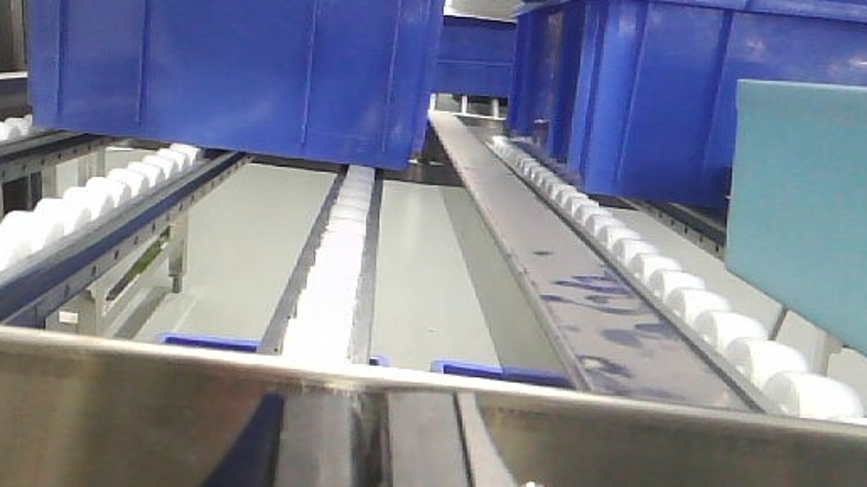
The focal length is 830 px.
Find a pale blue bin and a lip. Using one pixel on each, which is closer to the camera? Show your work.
Pale blue bin: at (829, 206), depth ~ 39.0 cm
Lip: at (51, 467), depth ~ 19.9 cm
Depths: 19.9 < 39.0
Answer: lip
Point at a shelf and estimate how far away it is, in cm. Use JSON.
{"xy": [515, 248], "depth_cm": 45.3}
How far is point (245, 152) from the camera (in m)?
0.745
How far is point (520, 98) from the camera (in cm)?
106.8
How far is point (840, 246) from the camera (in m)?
0.379
